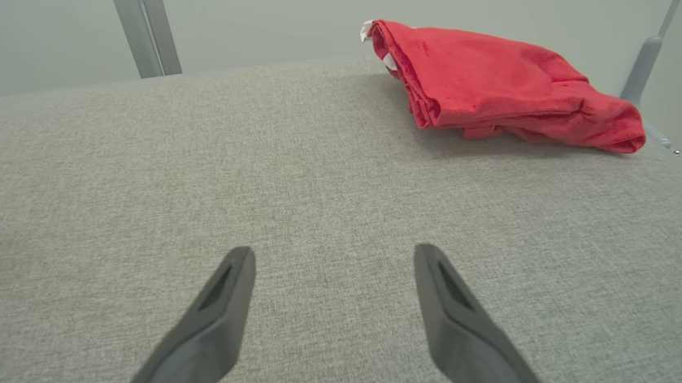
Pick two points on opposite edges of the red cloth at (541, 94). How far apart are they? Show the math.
Physical span ≈ 15.7 cm
Endpoints: (393, 75), (634, 107)
Span in the image = sqrt((634 - 393)^2 + (107 - 75)^2) = 243 px
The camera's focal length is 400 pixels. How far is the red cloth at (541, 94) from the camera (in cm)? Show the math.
Distance = focal length * physical span / span in the image = 400 * 15.7 / 243 = 25.8 cm
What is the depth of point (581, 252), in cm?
19.9
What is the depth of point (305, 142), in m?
0.268
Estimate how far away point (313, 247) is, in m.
0.200
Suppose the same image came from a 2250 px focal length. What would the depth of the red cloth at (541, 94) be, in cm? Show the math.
Distance = focal length * physical span / span in the image = 2250 * 15.7 / 243 = 145.4 cm
